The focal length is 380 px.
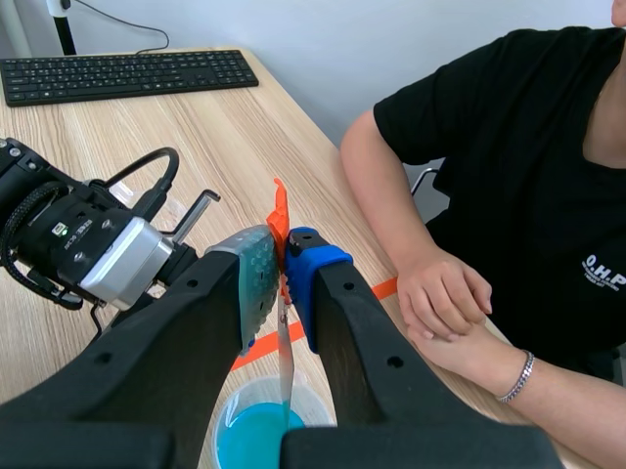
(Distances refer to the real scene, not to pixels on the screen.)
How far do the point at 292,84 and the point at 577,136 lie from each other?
618 mm

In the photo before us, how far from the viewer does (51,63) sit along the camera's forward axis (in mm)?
643

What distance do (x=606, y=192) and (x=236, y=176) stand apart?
1.602 feet

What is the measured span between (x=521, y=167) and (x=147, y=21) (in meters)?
0.834

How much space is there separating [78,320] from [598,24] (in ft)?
3.075

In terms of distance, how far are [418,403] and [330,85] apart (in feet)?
2.935

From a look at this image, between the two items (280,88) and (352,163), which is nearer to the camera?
(352,163)

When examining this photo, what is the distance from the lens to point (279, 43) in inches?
32.58

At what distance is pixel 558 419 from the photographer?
0.397 metres

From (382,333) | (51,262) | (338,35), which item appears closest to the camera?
(382,333)

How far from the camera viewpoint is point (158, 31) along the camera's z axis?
2.816ft

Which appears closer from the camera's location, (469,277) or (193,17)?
(469,277)

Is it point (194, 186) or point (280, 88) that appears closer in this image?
point (194, 186)

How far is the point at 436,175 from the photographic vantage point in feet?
2.773

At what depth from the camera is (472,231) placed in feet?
2.002

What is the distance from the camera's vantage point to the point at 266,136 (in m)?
0.665

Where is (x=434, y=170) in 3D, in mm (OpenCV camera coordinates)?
(255, -137, 845)

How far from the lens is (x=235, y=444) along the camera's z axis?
1.096 ft

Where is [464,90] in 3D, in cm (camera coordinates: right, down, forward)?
(20.2, -19.9, 53.1)

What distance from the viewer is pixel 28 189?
0.795ft

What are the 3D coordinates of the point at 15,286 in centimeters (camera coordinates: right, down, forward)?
(-32.8, 5.9, 40.7)

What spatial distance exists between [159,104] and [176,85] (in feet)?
0.173

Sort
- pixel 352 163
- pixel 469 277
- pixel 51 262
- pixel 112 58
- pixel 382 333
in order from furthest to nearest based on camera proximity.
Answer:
pixel 112 58
pixel 352 163
pixel 469 277
pixel 51 262
pixel 382 333
